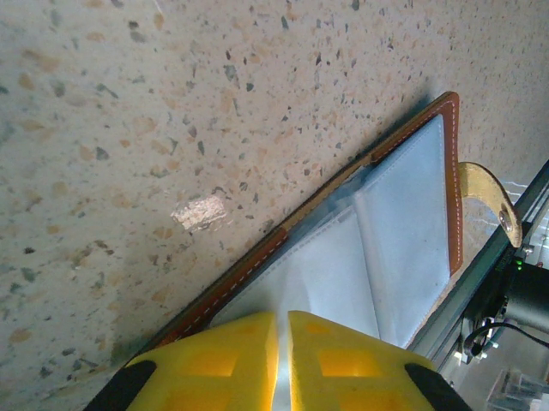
Question: Does pixel (x=277, y=265) or the wallet at pixel (x=401, y=231) sit farther from the camera? Reply in plain English.
Answer: Of pixel (x=277, y=265) and the wallet at pixel (x=401, y=231), the more distant from the viewpoint is the wallet at pixel (x=401, y=231).

Question: What's the camera depth reading for pixel (x=128, y=140)? Reply in plain English.
Answer: The camera is separated from pixel (x=128, y=140) by 6.3 cm.

Question: How far does pixel (x=202, y=136) lie from the point of view of this shot? Reply in plain English.
Answer: The range from the camera to pixel (x=202, y=136) is 7.4 cm.

Question: Based on this photo, what's the distance between the wallet at pixel (x=401, y=231) and pixel (x=128, y=140)? Reply in plain English.
Answer: The distance of the wallet at pixel (x=401, y=231) from pixel (x=128, y=140) is about 10.5 cm.

Question: Estimate the distance that separates pixel (x=128, y=80) and pixel (x=226, y=367). Reply in plain English.
Answer: Pixel (x=128, y=80) and pixel (x=226, y=367) are 6.1 cm apart.

Question: From this vantage point, how far off is pixel (x=130, y=216)? Reply in plain English.
Answer: The camera is separated from pixel (x=130, y=216) by 6.7 cm.

